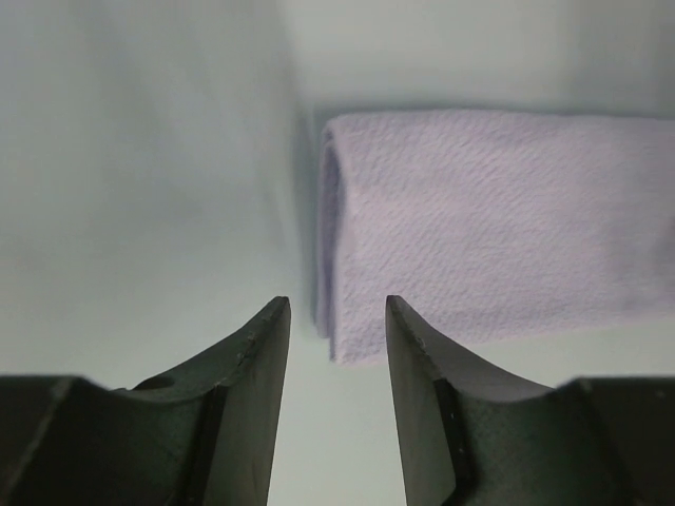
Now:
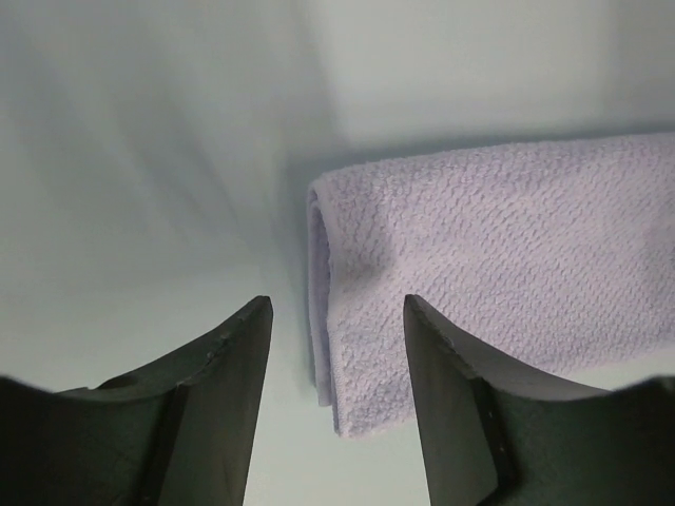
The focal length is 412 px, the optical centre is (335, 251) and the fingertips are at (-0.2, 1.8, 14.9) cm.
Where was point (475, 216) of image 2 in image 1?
[463, 166]
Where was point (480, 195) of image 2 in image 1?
[468, 147]
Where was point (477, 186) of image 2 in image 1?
[466, 137]
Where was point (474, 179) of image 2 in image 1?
[464, 131]
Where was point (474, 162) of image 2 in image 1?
[464, 117]
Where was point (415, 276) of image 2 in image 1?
[410, 219]
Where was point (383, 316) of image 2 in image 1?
[384, 258]
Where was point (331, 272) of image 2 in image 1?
[339, 209]
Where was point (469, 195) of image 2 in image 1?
[460, 145]
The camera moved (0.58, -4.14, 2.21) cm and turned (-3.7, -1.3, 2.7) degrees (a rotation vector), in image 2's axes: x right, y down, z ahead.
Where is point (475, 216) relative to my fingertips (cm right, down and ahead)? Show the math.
In image 1: (463, 166)
Lens distortion: small
Without the rotation = (463, 166) rotated by (3.7, 1.3, -2.7) degrees = (471, 131)
Parallax in y = 131 - 216 = -85 px
Pixels from centre = 131 - 251 = -120 px
Depth = (focal length · move down - pixels from centre · move ahead) / parallax = (412 · (-4.14) - (-120) · 2.21) / (-85) = (-1705.68 - (-265.2)) / (-85) = -1440.48 / (-85) = 16.9 cm
Right of the camera = (x - centre x) · depth / focal length = (475 - 335) · 16.9 / 412 = 5.7 cm
Down from the camera = (y - centre y) · depth / focal length = (216 - 251) · 16.9 / 412 = -1.4 cm
From the fingertips = (right, down, depth) - fingertips = (5.7, -1.4, 16.9) - (-0.2, 1.8, 14.9) = (5.9, -3.2, 2.0) cm
Between the fingers? no
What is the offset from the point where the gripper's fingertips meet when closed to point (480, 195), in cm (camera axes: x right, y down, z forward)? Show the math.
In image 1: (468, 147)
Lens distortion: small
Without the rotation = (468, 147) rotated by (3.7, 1.3, -2.7) degrees = (475, 111)
Parallax in y = 111 - 195 = -84 px
Pixels from centre = 111 - 251 = -140 px
Depth = (focal length · move down - pixels from centre · move ahead) / parallax = (412 · (-4.14) - (-140) · 2.21) / (-84) = (-1705.68 - (-309.4)) / (-84) = -1396.28 / (-84) = 16.6 cm
Right of the camera = (x - centre x) · depth / focal length = (480 - 335) · 16.6 / 412 = 5.8 cm
Down from the camera = (y - centre y) · depth / focal length = (195 - 251) · 16.6 / 412 = -2.3 cm
From the fingertips = (right, down, depth) - fingertips = (5.8, -2.3, 16.6) - (-0.2, 1.8, 14.9) = (6.0, -4.1, 1.7) cm
Between the fingers? no
